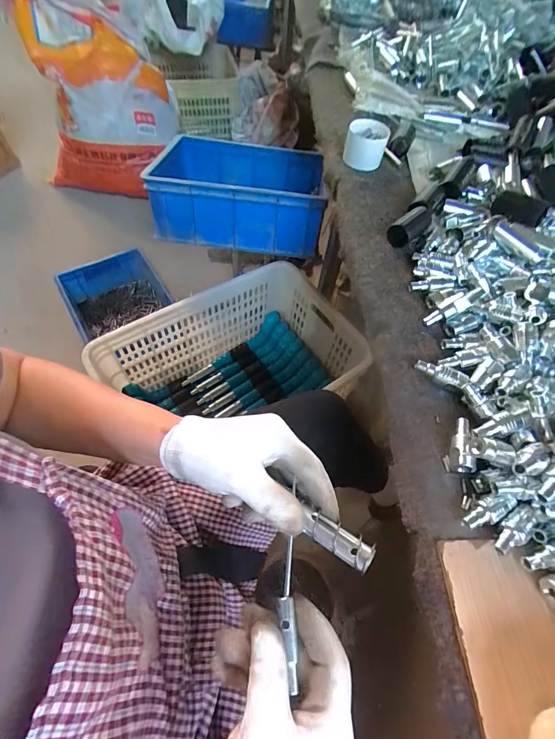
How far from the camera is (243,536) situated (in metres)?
0.450

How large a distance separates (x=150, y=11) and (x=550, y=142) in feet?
4.420

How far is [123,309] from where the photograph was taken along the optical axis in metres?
1.126

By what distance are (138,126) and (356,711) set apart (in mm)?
1736

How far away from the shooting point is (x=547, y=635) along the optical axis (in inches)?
10.64

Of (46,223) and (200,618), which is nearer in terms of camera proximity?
(200,618)

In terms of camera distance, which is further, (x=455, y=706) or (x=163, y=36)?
(x=163, y=36)

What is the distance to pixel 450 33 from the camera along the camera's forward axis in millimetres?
881

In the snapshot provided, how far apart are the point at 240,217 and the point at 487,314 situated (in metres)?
0.558

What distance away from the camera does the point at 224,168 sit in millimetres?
952

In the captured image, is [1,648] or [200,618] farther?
[200,618]

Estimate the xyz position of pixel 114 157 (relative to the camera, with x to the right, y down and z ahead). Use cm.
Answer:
(-55.7, -72.4, 120.0)

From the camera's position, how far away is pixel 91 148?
119.2cm

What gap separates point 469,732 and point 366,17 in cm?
151.5

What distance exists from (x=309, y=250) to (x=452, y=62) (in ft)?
1.731

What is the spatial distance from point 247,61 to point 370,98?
1299 mm

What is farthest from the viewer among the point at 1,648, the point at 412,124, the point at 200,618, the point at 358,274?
the point at 412,124

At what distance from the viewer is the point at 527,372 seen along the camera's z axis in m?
0.366

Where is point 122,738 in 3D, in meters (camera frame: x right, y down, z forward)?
(-0.084, 0.200, 0.187)

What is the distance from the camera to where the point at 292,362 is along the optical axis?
0.983m

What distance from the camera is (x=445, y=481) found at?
329mm

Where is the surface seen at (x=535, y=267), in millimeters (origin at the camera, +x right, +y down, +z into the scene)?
(341, -135, 469)

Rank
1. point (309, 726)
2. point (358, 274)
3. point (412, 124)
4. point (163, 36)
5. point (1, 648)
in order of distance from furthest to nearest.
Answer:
point (163, 36) > point (412, 124) > point (358, 274) > point (309, 726) > point (1, 648)
